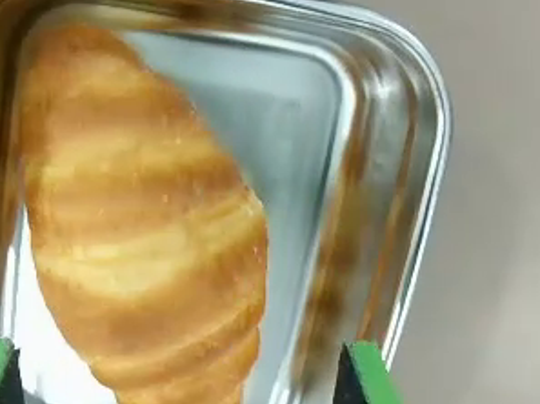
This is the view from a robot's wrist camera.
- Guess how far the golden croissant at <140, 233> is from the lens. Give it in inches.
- The depth is 6.6 in.
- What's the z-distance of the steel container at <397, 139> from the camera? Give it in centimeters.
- 18.3 cm from the camera.
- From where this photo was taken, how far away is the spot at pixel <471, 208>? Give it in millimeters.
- I'd say 231 mm.
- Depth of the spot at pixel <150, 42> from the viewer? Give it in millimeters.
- The depth is 194 mm.
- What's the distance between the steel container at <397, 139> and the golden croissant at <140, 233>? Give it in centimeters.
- roughly 7.5 cm
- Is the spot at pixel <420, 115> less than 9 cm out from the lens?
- No.
